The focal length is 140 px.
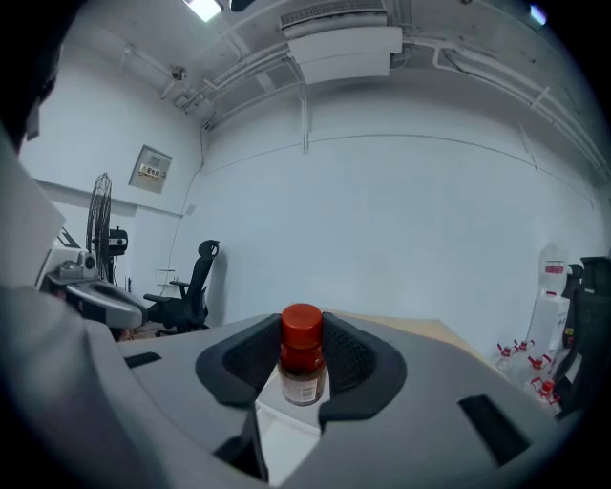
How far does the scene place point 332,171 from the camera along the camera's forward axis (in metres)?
1.056

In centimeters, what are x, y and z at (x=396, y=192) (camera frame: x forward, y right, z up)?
(87.4, 62.9, 34.0)

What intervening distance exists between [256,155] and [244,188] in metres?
0.398

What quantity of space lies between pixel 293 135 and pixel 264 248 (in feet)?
3.728

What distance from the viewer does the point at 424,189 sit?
0.803 metres

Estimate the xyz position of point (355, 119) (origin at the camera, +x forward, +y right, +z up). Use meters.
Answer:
(1.029, 0.447, 1.092)

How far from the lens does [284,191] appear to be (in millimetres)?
1193

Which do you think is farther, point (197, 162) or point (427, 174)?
point (197, 162)

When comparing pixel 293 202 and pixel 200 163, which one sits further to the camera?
pixel 200 163

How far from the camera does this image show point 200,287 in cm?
108.0

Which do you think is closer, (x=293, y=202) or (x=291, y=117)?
(x=293, y=202)

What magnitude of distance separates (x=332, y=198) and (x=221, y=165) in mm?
1574

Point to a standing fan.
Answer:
(98, 206)

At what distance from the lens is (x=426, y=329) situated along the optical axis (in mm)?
572

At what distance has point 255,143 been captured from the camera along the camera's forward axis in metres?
1.410

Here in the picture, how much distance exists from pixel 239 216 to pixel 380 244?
1.278 metres

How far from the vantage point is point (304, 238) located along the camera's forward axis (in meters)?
1.079

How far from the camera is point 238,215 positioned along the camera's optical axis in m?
1.364
